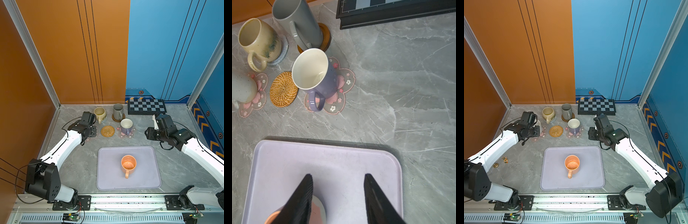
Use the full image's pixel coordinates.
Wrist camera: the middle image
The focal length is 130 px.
Please estimate how far the tall grey mug at (299, 21) lies ahead of the gripper tips along its pointing axis. Roughly is fine. Tell me briefly.
Answer:
Around 11 inches forward.
The rounded beige mug at (260, 38) left of the gripper?
Answer:
yes
Tell me whether the brown ringed disc at (327, 35) is left or right of the end effector. Tell me briefly.
Answer:
Easy: left.
